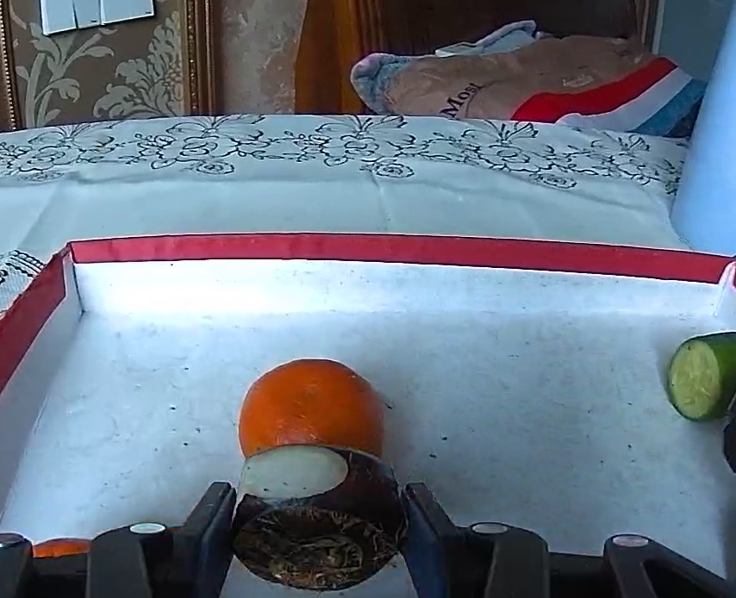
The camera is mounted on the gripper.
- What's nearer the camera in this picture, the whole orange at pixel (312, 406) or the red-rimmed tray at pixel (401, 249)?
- The whole orange.
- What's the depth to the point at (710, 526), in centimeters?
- The camera is 19cm from the point at (710, 526).
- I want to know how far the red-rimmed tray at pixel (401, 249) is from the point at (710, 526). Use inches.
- Close to 6in.
